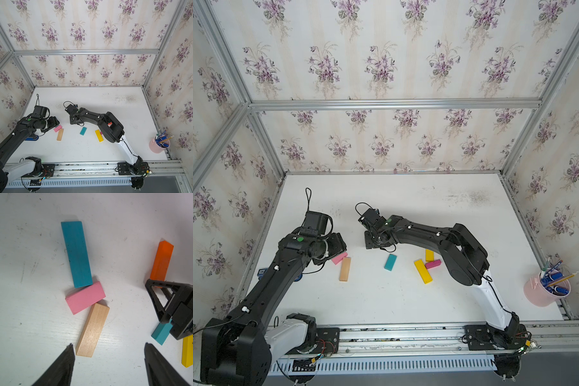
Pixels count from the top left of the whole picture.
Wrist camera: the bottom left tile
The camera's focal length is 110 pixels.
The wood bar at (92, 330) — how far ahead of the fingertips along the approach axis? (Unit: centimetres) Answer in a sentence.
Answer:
The remaining forward travel before the fingers are even with the wood bar at (92, 330) is 7.2 centimetres.
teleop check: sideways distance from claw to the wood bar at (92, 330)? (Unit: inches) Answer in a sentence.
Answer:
In the left-right direction, the wood bar at (92, 330) is displaced from the claw by 1.3 inches to the left.
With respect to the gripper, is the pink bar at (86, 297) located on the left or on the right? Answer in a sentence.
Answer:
Horizontally, the pink bar at (86, 297) is offset from the gripper to the left.
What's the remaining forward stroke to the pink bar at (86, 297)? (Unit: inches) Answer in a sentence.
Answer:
The approach-axis offset between the TCP and the pink bar at (86, 297) is 3.4 inches.
